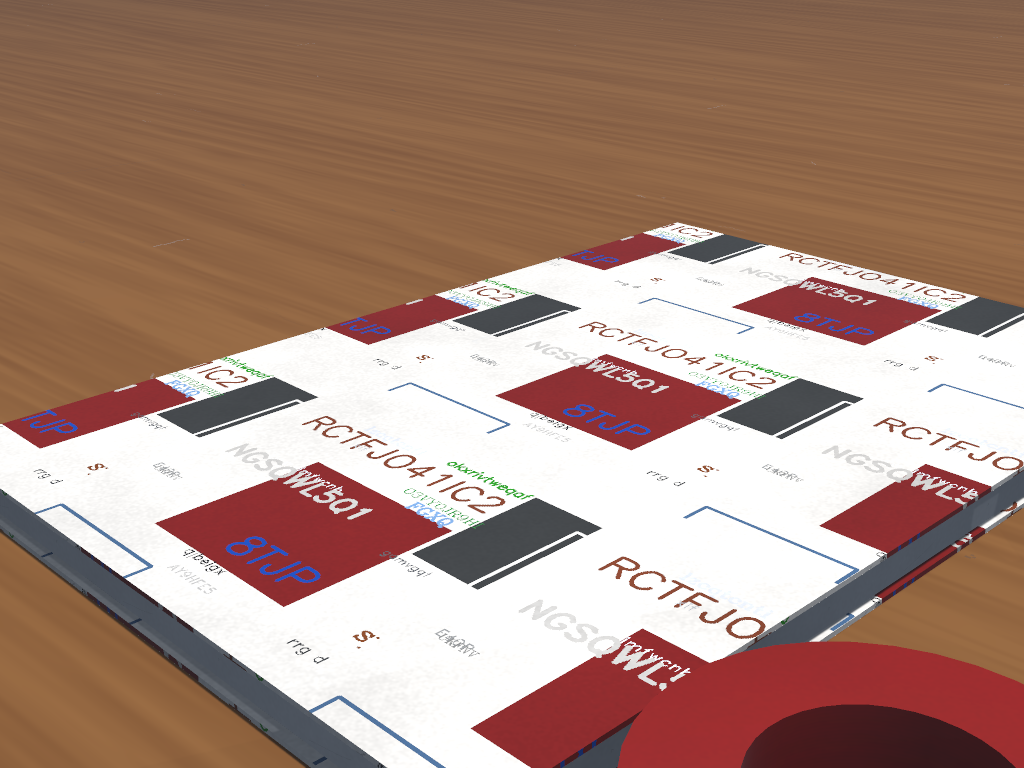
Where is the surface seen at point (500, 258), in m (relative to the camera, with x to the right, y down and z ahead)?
(-0.003, -0.037, 0.399)

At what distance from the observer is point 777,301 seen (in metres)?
0.333

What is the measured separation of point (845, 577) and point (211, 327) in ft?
0.626

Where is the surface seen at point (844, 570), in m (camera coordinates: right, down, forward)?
(0.052, 0.029, 0.213)

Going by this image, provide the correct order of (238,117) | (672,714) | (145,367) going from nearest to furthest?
1. (672,714)
2. (145,367)
3. (238,117)

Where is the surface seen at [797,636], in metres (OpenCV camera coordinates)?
(0.044, 0.038, 0.208)

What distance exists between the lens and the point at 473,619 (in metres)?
0.201

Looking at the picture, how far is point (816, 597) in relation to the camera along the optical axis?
206 millimetres

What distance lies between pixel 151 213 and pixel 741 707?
13.09 inches

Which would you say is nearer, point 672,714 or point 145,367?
point 672,714

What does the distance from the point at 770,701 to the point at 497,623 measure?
0.048 meters

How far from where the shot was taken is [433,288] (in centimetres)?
37.4

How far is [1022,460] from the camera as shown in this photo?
0.250 metres

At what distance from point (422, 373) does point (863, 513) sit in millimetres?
102

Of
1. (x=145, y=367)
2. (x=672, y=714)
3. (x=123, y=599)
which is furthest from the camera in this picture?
(x=145, y=367)

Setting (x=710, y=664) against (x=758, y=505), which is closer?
(x=710, y=664)

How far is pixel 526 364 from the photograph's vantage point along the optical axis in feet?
0.969

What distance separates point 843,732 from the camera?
166mm

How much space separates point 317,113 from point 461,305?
297 millimetres

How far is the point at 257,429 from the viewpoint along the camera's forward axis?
26.4 cm

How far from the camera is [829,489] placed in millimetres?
239

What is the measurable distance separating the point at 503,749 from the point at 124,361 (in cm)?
18.4

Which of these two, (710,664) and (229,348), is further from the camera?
(229,348)
